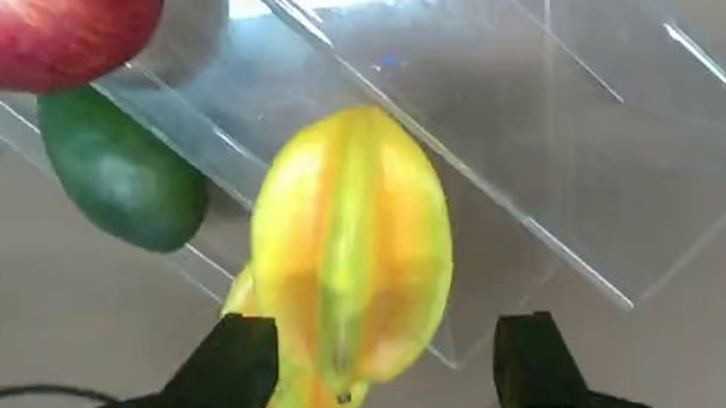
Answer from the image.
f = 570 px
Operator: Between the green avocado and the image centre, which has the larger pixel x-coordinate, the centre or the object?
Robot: The centre.
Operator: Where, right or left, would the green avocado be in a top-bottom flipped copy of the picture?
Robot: Left.
